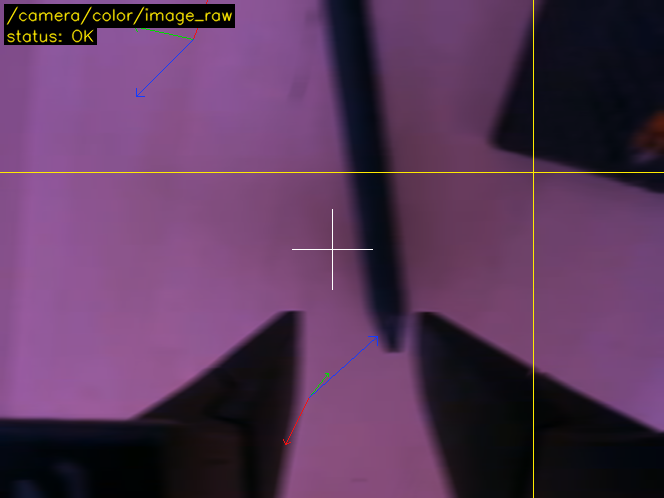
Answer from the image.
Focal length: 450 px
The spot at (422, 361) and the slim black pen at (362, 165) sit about 5.2 centimetres from each other.
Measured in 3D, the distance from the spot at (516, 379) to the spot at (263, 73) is 9.2 centimetres.
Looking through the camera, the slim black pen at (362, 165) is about 11.6 centimetres away.
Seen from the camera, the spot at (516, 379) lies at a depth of 7.3 centimetres.
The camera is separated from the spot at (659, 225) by 11.6 centimetres.
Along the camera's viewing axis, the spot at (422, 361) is 9.0 centimetres out.
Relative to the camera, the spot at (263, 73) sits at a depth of 11.6 centimetres.
